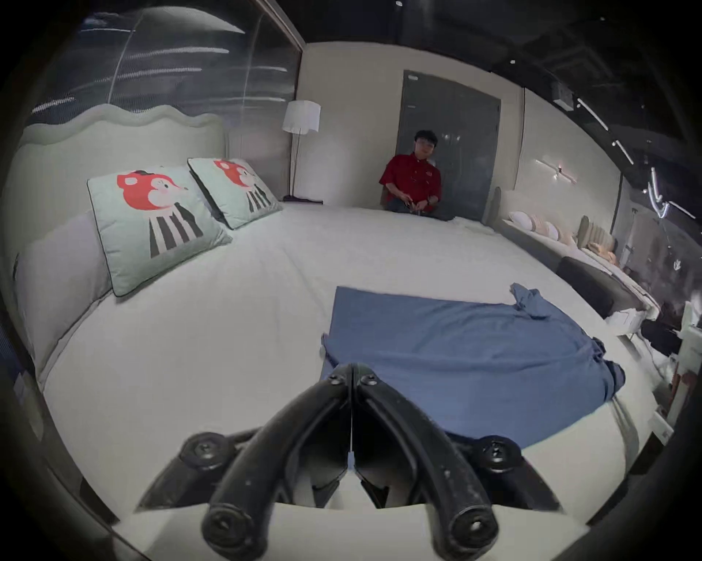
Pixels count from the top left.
I'd like the distance from the camera to pixel (181, 336). -> 25.7 centimeters
Does pixel (416, 140) appear deeper in the image than pixel (283, 105)? True or false? -> false
Length of the straight line joining pixel (181, 336) and pixel (283, 105)? -> 272.1 centimeters
